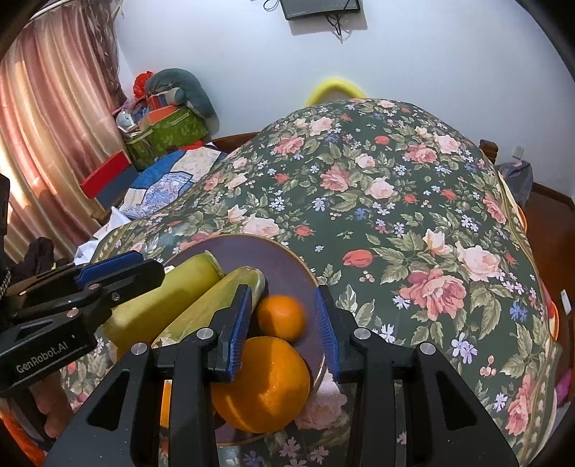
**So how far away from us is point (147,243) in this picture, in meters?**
0.273

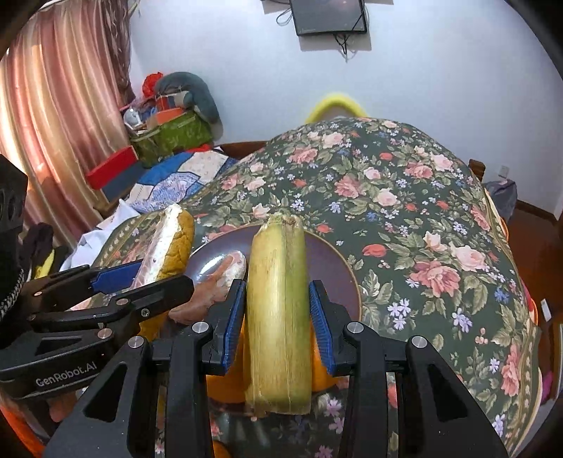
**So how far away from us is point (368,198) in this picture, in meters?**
0.337

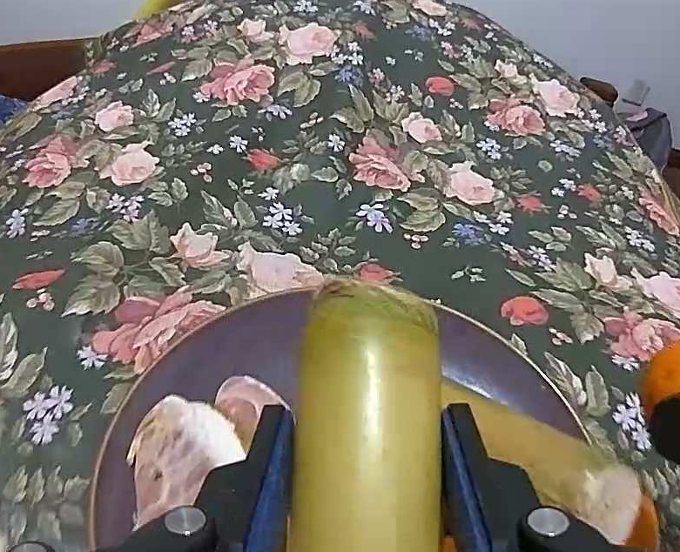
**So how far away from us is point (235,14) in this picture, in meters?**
0.484

